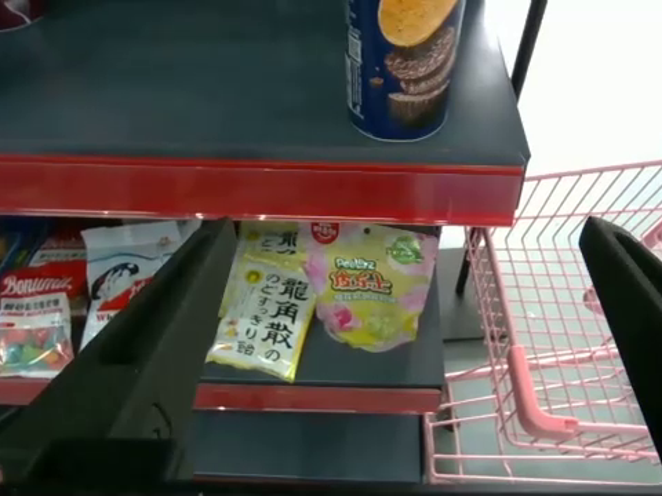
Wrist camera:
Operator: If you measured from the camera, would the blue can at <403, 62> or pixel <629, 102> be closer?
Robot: the blue can at <403, 62>
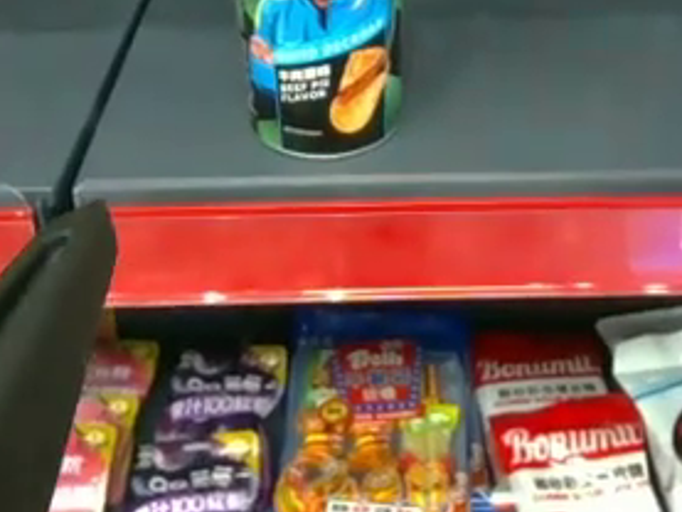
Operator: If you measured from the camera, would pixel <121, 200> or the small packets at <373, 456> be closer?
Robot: pixel <121, 200>
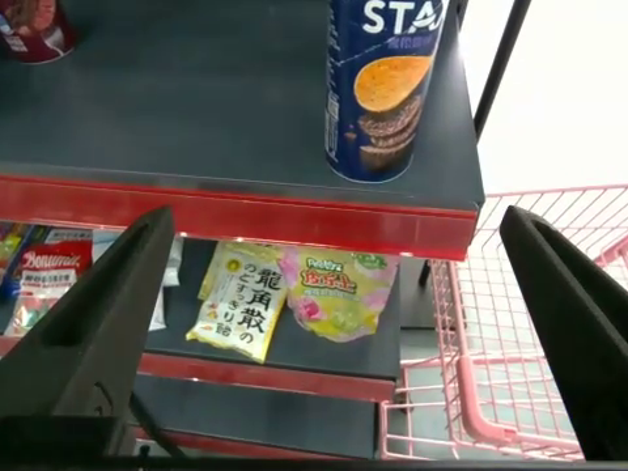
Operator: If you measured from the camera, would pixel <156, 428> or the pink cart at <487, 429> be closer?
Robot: the pink cart at <487, 429>
